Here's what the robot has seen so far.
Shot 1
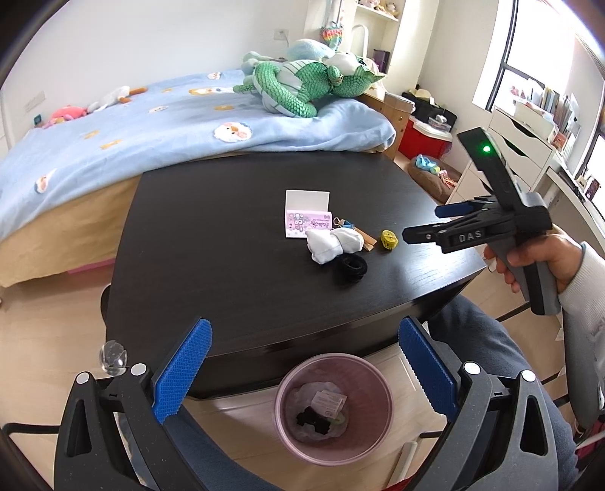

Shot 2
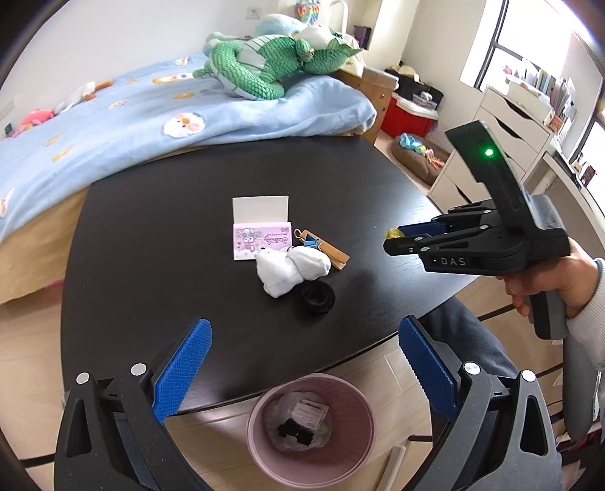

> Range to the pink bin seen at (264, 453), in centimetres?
28.9
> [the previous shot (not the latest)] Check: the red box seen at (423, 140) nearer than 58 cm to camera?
No
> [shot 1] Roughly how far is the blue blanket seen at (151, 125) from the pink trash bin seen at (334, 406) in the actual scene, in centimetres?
89.2
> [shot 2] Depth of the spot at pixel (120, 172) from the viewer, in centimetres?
30.3
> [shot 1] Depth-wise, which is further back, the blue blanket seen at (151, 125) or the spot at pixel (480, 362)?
blue blanket seen at (151, 125)
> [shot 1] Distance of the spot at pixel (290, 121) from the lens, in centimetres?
47.8
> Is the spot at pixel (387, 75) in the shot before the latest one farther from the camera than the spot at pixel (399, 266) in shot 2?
Yes
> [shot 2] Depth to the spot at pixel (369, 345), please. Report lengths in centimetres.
21.1
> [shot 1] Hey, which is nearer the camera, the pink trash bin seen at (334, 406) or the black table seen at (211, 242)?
black table
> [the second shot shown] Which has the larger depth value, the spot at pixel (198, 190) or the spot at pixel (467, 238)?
spot at pixel (198, 190)
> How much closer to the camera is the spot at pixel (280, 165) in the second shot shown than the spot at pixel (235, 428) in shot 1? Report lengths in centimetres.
7.1
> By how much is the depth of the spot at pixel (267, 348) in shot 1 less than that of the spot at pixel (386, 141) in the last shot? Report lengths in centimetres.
113.8
